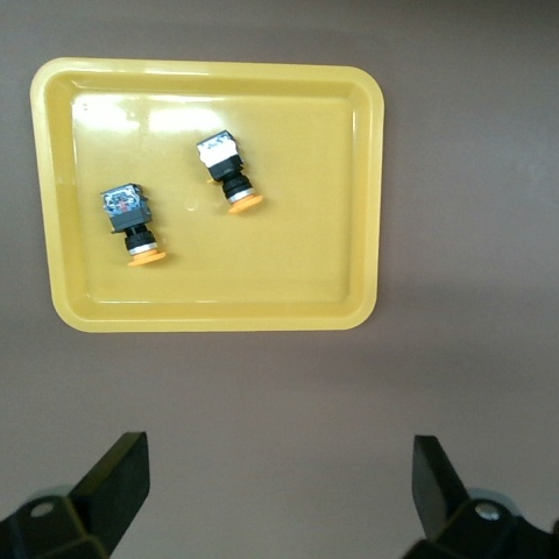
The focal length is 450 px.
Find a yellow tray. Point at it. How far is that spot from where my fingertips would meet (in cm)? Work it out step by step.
Where the fingertips would meet: pixel (285, 445), depth: about 16.4 cm
Yellow tray: pixel (324, 234), depth: about 49.0 cm
Forward = object depth - fingertip depth = 49.0 - 16.4 = 32.6 cm
Right of the fingertips: about 2.1 cm
Down from the fingertips: about -11.0 cm
Distance = sqrt(forward^2 + right^2 + down^2) = sqrt(32.6^2 + 2.1^2 + (-11.0)^2) = 34.5 cm
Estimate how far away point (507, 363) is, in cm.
53.5
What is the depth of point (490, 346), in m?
0.529
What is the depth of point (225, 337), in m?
0.502
